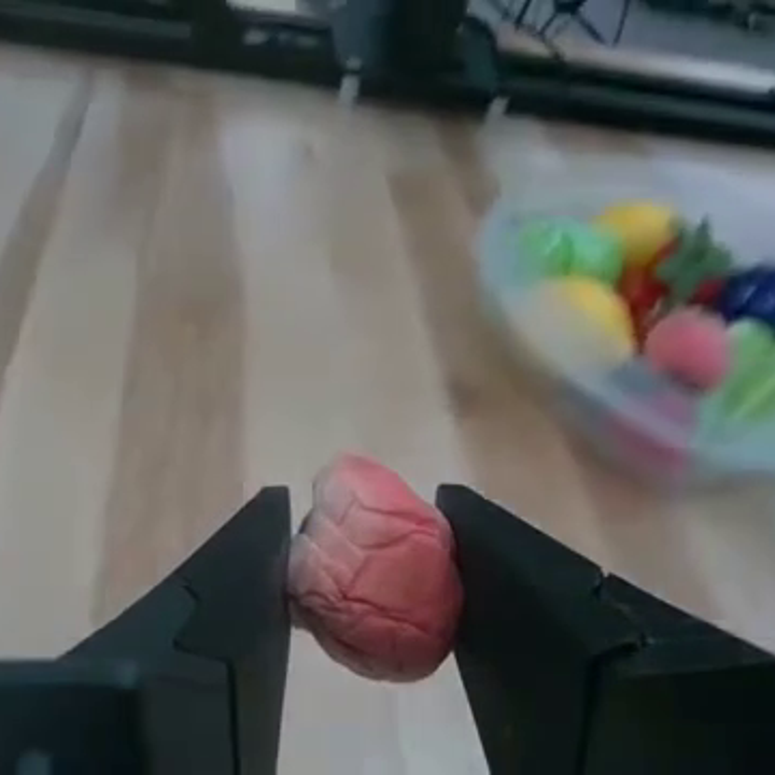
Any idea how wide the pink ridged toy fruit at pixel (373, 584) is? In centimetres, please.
around 2.3 centimetres
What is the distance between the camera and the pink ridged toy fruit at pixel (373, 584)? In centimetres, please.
around 8.9 centimetres
